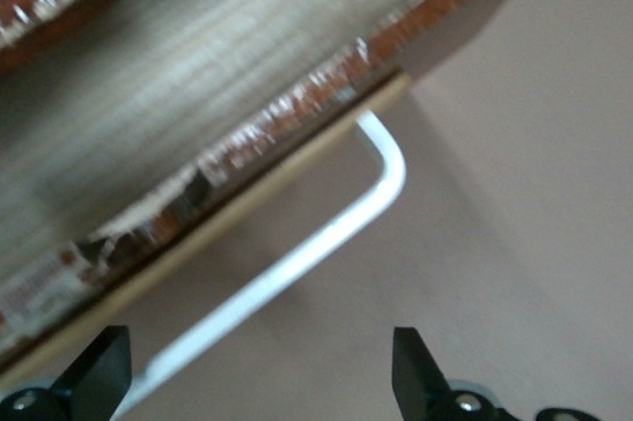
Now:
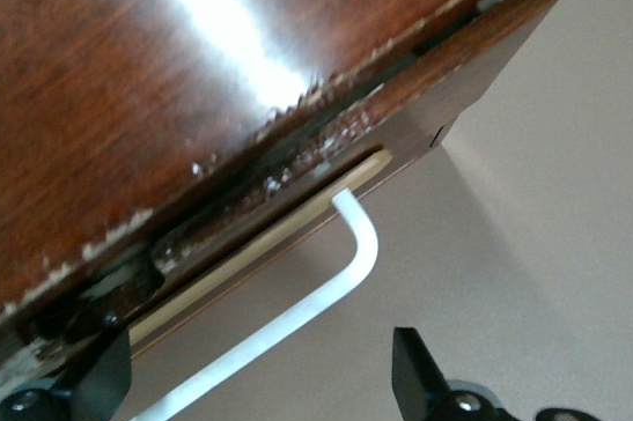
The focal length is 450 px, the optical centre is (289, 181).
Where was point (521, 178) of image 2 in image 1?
[457, 81]
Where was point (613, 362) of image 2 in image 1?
[541, 239]
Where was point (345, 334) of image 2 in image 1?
[298, 232]
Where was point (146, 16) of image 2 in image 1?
out of view
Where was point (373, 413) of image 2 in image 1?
[327, 302]
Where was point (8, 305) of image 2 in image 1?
out of view
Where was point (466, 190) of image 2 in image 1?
[408, 94]
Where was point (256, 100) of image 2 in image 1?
out of view
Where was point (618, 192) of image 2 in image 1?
[542, 91]
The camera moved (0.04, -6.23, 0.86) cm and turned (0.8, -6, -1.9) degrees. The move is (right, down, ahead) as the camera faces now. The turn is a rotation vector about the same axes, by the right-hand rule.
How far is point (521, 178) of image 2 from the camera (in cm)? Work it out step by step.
Same point in image 1: (457, 81)
Lens distortion: small
With the camera's turn undone = (457, 81) rotated by (-0.8, 6, 1.9) degrees = (516, 90)
Disparity in y = 90 - 178 = -88 px
Pixels from centre = 90 - 181 = -91 px
Depth = (focal length * move down - pixels from centre * move ahead) / disparity = (450 * (-6.23) - (-91) * 0.86) / (-88) = (-2803.5 - (-78.26)) / (-88) = -2725.24 / (-88) = 31.0 cm
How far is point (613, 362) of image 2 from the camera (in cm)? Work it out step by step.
Same point in image 1: (541, 239)
Lens distortion: small
With the camera's turn undone = (541, 239) rotated by (-0.8, 6, 1.9) degrees = (605, 259)
Disparity in y = 259 - 362 = -103 px
Pixels from centre = 259 - 181 = 78 px
Depth = (focal length * move down - pixels from centre * move ahead) / disparity = (450 * (-6.23) - 78 * 0.86) / (-103) = (-2803.5 - 67.08) / (-103) = -2870.58 / (-103) = 27.9 cm
